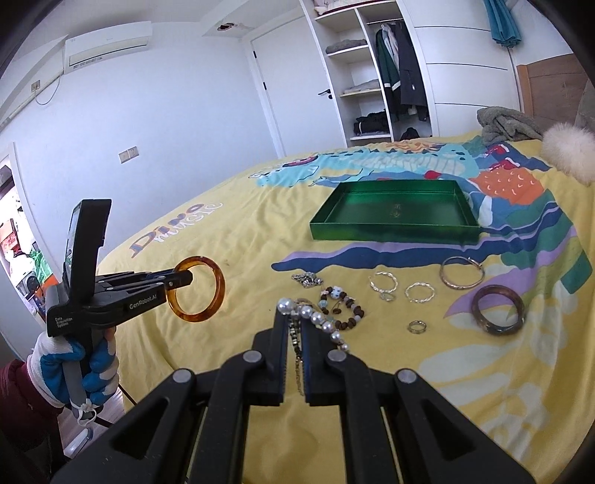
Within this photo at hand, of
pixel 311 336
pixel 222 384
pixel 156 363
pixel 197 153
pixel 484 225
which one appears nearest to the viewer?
pixel 222 384

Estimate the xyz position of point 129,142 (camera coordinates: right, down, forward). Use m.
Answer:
(-1.322, -0.865, 1.321)

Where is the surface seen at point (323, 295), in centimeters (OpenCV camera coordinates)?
(3.9, 6.1, 30.5)

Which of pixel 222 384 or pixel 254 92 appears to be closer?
pixel 222 384

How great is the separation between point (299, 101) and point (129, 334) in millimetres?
2597

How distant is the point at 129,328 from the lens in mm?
352

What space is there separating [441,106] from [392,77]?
0.432 metres

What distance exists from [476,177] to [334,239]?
0.470 m

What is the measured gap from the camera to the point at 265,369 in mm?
74

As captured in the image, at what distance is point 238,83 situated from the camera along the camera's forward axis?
2.058 metres

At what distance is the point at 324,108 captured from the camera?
206.3 centimetres

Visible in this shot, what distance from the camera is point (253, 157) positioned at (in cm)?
244.7

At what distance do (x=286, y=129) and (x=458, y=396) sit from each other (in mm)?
2824

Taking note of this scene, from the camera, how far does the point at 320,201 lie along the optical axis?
0.574m

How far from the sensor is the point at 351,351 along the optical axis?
222 mm

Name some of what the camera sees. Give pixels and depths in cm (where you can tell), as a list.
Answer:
- brooch (307, 279): 34.7 cm
- empty green tray (391, 233): 35.0 cm
- beaded bracelet (350, 309)
- small ring (415, 327)
- silver bangle (461, 277)
- dark bangle (498, 317)

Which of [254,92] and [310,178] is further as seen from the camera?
[254,92]

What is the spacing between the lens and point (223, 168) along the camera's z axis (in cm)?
214.3
